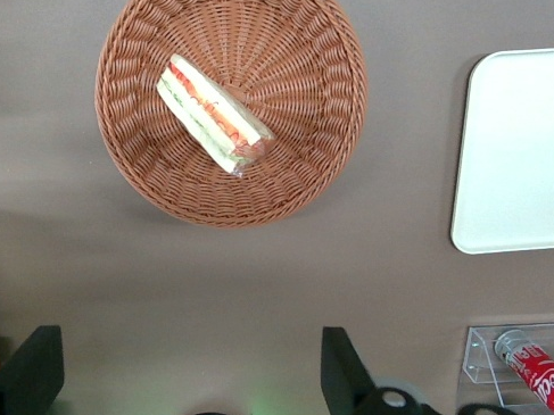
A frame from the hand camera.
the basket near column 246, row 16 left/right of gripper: right
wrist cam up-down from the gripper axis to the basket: 19 cm up
